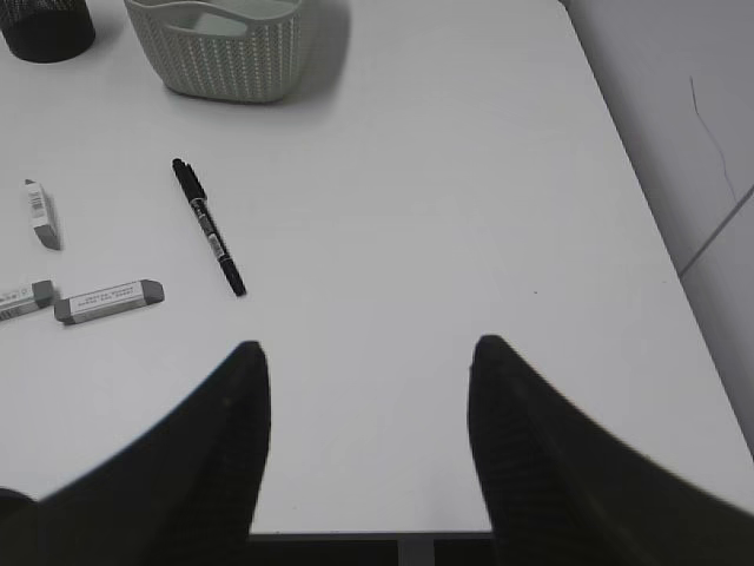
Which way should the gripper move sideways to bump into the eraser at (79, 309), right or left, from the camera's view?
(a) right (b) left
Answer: b
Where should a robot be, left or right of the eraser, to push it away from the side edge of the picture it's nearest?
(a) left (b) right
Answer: a
